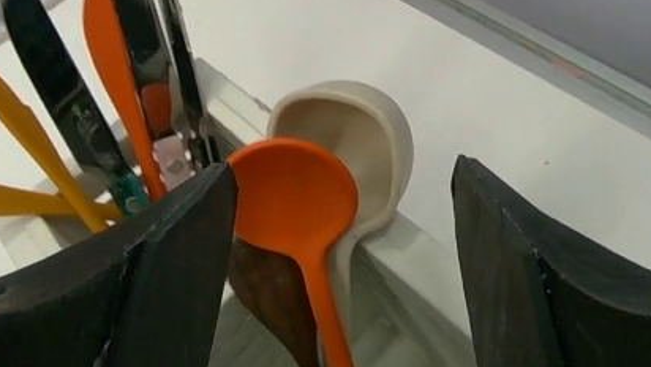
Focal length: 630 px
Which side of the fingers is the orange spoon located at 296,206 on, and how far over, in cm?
1.5 cm to the left
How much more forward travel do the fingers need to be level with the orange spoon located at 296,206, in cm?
1.3 cm
